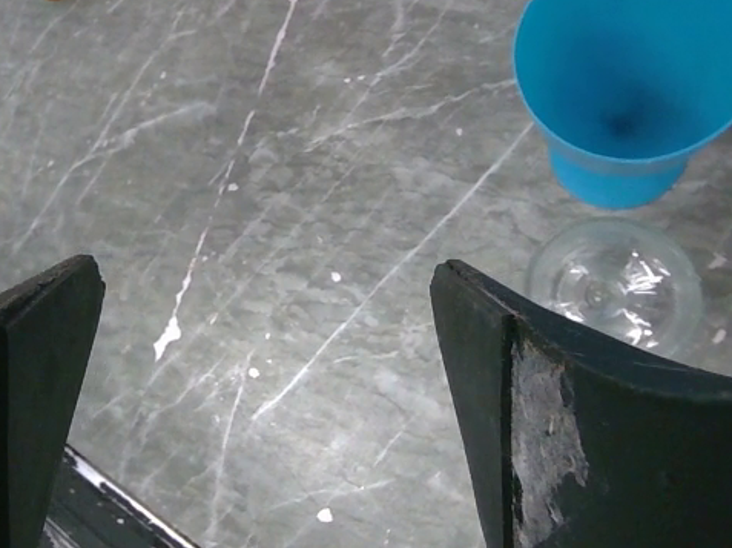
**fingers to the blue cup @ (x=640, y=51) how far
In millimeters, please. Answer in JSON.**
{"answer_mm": 229}

